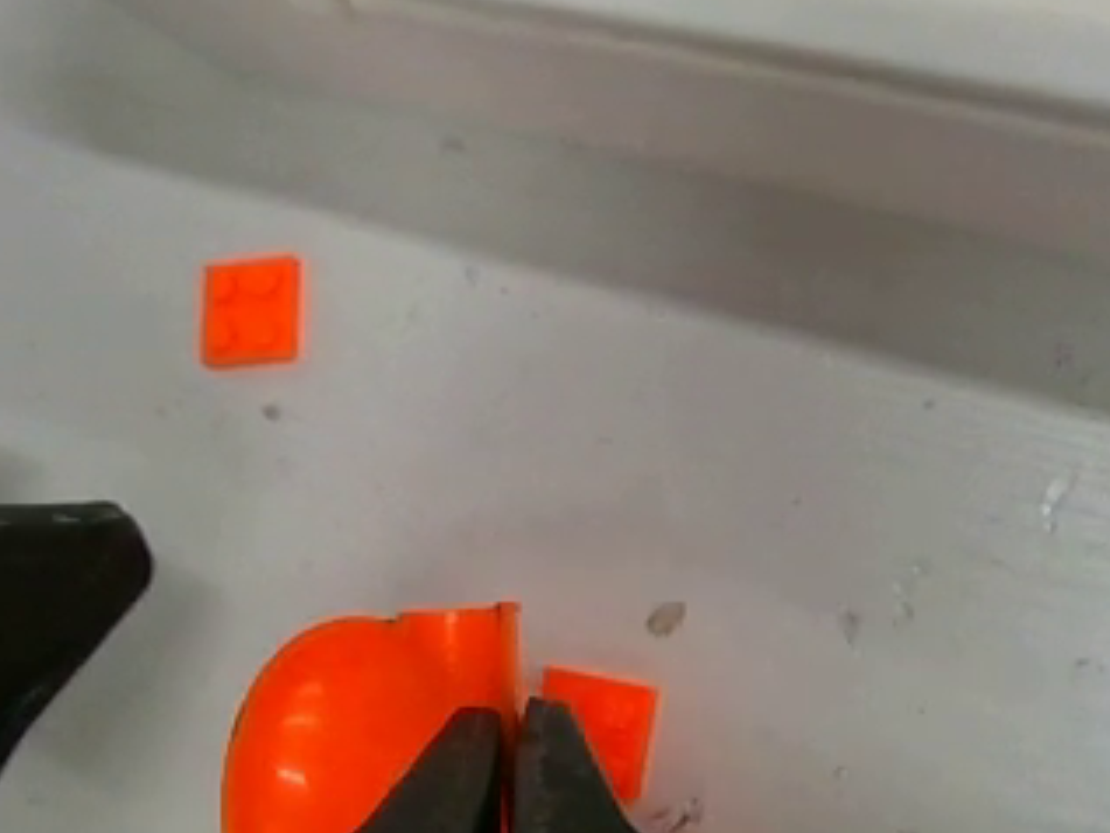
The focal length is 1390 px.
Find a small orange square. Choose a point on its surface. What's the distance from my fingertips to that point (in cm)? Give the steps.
Where the fingertips would meet: pixel (515, 735), depth: about 14.9 cm
Small orange square: pixel (250, 309), depth: about 21.5 cm
Ahead = object depth - fingertip depth = 21.5 - 14.9 = 6.6 cm
Right of the fingertips: about -4.3 cm
Down from the fingertips: about -5.7 cm
Total distance = sqrt(ahead^2 + right^2 + down^2) = sqrt(6.6^2 + (-4.3)^2 + (-5.7)^2) = 9.7 cm
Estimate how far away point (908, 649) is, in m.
0.175
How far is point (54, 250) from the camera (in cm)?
23.0
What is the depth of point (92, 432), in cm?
22.3
